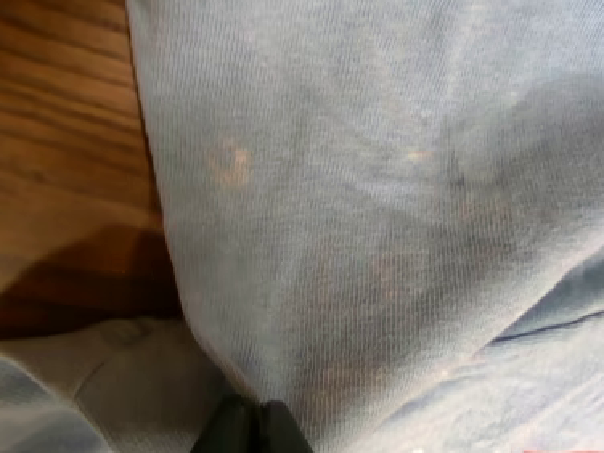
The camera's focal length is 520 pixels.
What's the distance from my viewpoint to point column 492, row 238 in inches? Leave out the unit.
5.2
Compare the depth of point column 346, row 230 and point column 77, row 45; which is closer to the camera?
point column 77, row 45
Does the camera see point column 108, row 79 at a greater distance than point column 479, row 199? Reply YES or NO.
NO
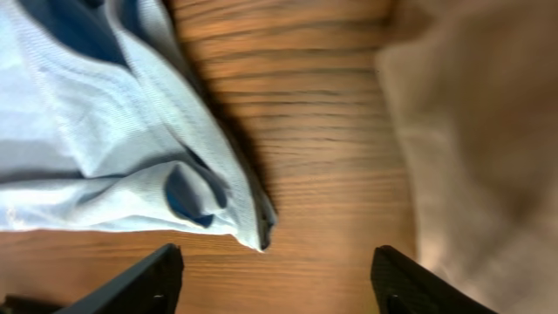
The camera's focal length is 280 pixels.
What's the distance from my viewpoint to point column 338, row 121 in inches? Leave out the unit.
5.0
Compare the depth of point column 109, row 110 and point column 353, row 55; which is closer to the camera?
point column 353, row 55
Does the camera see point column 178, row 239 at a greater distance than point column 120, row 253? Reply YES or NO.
NO
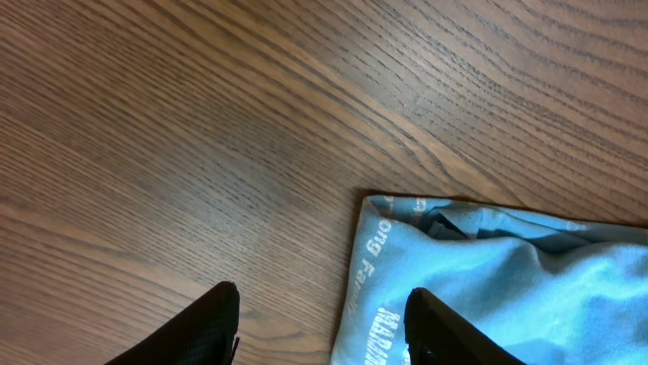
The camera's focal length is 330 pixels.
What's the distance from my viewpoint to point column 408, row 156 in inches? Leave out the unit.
7.3
